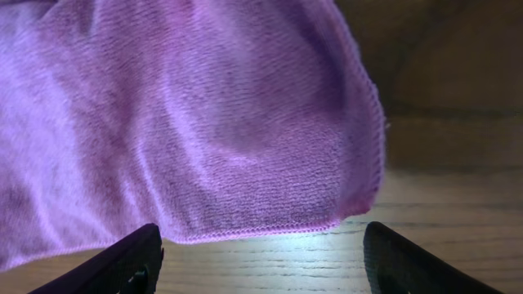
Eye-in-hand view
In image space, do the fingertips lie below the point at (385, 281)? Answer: No.
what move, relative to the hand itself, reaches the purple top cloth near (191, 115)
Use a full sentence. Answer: The hand-frame displacement from the fingertips to the purple top cloth is 1.4 in to the left, 1.1 in up and 2.3 in forward.
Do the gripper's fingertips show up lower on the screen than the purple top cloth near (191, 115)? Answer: Yes.
